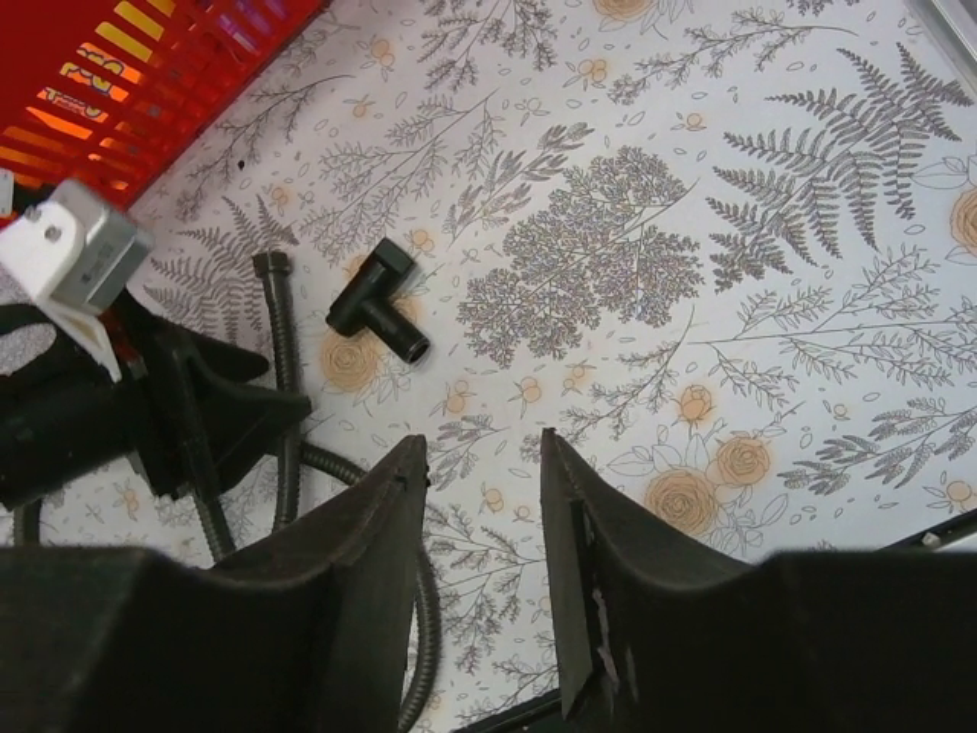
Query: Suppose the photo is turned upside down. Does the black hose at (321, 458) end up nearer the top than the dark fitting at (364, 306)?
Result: yes
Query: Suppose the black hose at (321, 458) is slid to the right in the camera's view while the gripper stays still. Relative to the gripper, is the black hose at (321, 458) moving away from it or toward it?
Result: toward it
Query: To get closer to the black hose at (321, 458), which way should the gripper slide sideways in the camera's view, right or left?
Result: left
